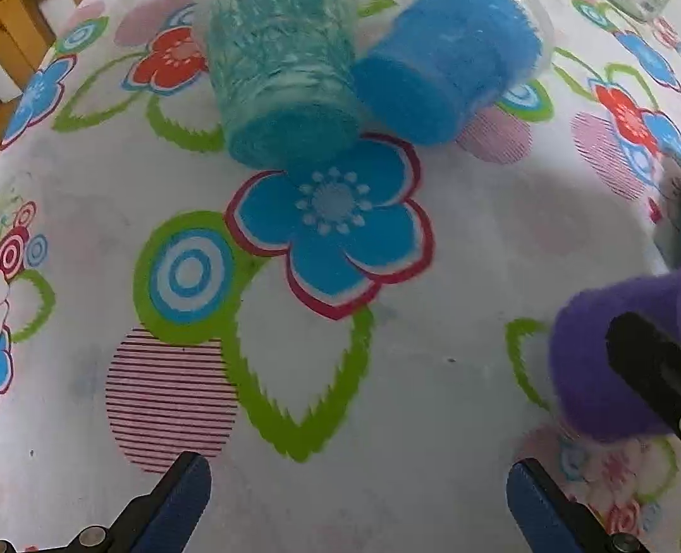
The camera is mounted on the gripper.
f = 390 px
How far into the scene is the spot at <434, 289>, counting from the camera (metres)? Reply in plain English.
The spot at <434, 289> sits about 0.154 m away.
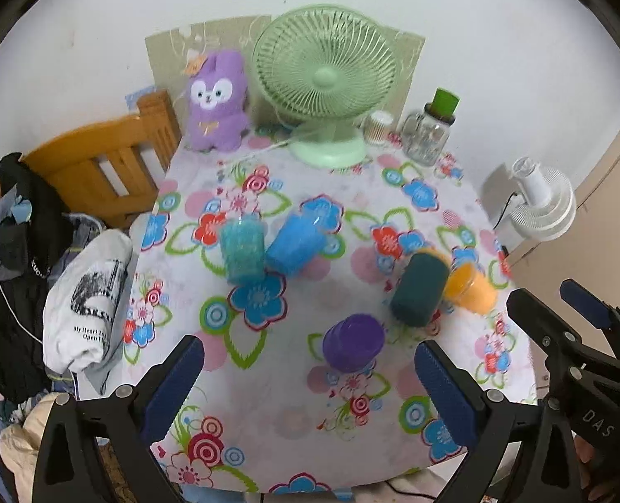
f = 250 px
How far into the scene is the spot at <413, 287>, counting from the camera (metres)? Reply in plain English.
The spot at <413, 287> sits about 0.325 m away.
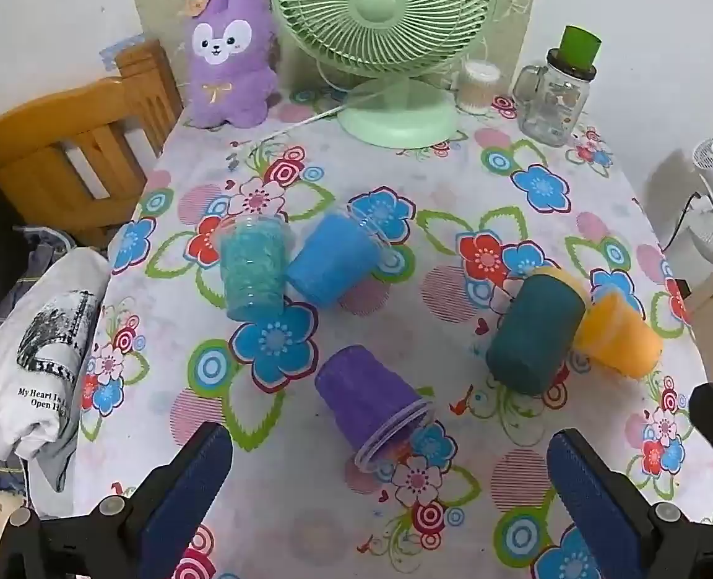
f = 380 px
How far into the scene is the spot at <663, 163>, counting from the camera (metres)? Reply in plain English.
The spot at <663, 163> sits about 0.645 m away.
